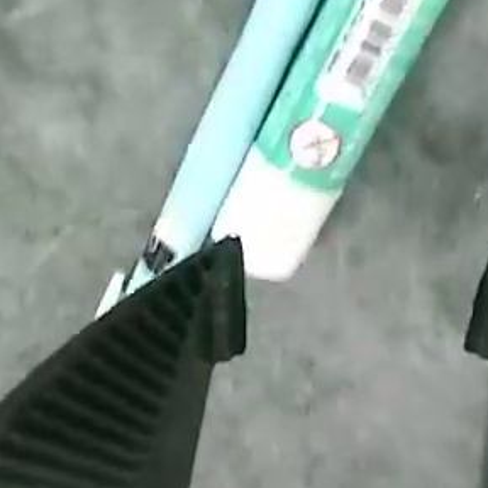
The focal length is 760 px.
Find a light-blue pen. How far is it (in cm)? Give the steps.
Location: (287, 0)
Opposite edges: (207, 105), (257, 130)
Size in the image = sqrt((257 - 207)**2 + (130 - 105)**2) = 56 px
Real size ~ 1.1 cm
Depth = focal length * real size / size in the image = 760 * 1.1 / 56 = 14.9 cm
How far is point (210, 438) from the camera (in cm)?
18.7
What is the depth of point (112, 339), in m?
0.10
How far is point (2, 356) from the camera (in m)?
0.18
